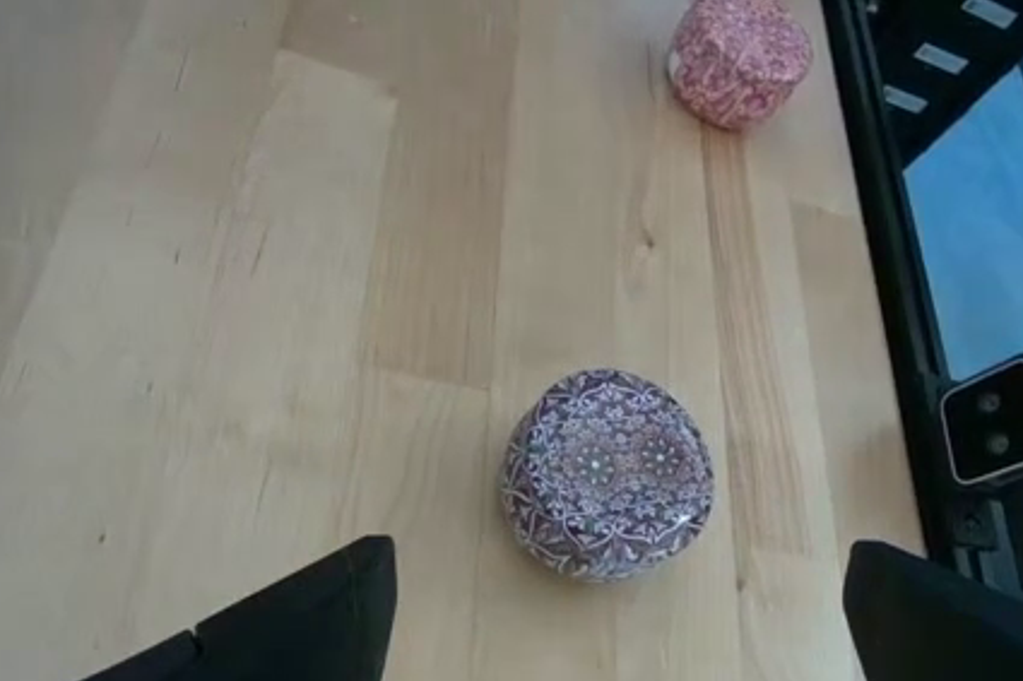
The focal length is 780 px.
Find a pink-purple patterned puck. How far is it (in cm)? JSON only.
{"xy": [605, 472], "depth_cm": 23.1}
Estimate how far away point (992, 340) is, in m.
1.785
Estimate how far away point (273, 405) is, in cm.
24.4
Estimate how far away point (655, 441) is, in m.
0.241
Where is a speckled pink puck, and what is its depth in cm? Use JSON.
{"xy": [740, 56], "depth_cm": 34.7}
